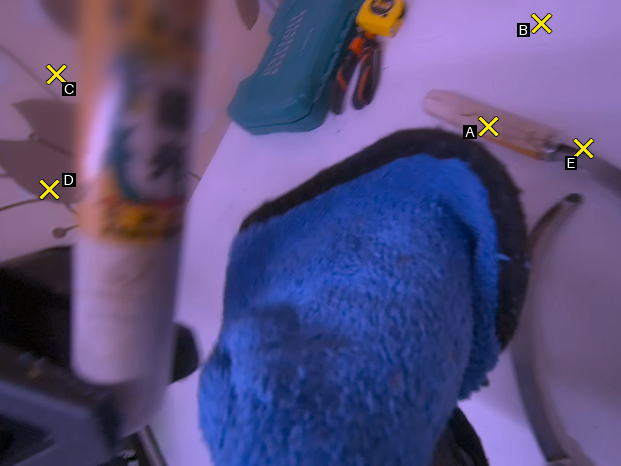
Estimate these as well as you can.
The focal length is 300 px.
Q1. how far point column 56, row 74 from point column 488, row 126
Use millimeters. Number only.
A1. 632

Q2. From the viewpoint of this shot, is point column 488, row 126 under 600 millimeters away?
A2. yep

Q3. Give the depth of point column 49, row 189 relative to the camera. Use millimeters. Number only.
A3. 562

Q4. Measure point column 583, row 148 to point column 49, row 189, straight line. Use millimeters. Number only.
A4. 725

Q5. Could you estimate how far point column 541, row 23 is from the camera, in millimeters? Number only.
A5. 269

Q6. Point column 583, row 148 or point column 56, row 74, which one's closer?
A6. point column 583, row 148

